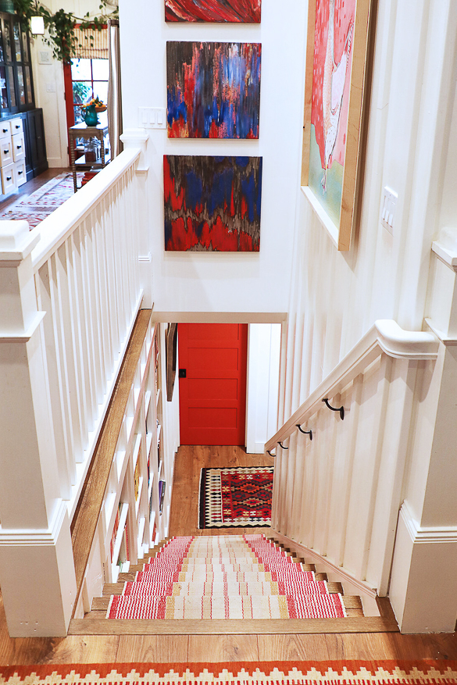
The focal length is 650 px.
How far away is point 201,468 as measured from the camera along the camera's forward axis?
6816 mm

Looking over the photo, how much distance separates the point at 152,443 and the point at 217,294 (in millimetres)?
1285

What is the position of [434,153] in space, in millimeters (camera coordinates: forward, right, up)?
(1378, 448, 411)

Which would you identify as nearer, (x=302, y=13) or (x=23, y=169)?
(x=302, y=13)

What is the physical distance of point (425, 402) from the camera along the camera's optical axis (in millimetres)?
1593

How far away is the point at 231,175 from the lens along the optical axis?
3.56 metres

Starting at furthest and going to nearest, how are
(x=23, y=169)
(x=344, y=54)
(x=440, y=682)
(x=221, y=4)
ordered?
1. (x=23, y=169)
2. (x=221, y=4)
3. (x=344, y=54)
4. (x=440, y=682)

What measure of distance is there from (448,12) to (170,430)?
5361mm

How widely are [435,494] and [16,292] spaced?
3.65ft

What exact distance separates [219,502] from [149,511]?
1.87 metres

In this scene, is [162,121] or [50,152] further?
[50,152]

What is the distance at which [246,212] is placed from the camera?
12.0 feet

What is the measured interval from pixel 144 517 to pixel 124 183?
2177mm

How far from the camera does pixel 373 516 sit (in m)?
1.91

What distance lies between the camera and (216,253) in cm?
378

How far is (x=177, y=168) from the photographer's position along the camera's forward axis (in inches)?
139

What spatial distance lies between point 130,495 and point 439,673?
72.9 inches

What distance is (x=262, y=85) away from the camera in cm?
337

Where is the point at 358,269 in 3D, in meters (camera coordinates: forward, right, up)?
(1.98, 0.40, 0.22)

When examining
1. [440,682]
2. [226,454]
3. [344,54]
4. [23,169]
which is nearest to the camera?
[440,682]

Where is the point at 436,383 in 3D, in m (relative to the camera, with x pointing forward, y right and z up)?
(1.53, 0.49, -0.10)

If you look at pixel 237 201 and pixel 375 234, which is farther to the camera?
pixel 237 201

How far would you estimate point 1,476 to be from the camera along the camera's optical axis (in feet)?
5.14
